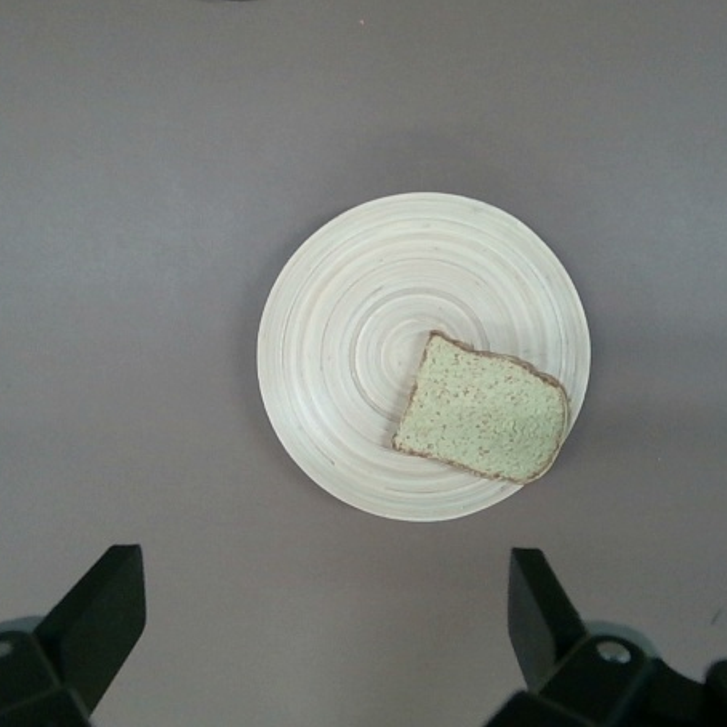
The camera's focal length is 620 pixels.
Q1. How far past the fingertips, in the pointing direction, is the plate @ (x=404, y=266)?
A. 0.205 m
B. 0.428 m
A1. B

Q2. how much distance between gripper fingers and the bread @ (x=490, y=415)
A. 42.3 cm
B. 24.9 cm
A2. A

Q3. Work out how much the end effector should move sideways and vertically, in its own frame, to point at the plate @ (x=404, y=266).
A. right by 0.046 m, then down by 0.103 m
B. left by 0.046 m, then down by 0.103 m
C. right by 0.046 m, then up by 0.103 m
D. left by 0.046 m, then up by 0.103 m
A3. C

